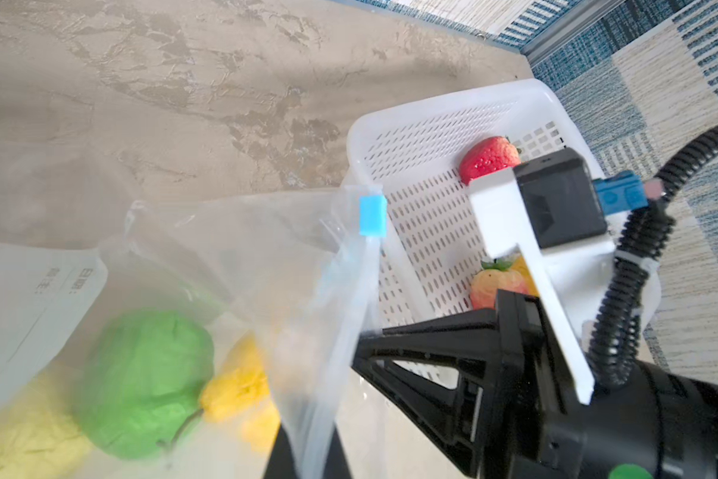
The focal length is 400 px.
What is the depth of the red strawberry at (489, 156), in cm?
46.1
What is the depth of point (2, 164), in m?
0.279
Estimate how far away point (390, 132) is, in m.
0.338
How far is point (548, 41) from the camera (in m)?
0.740
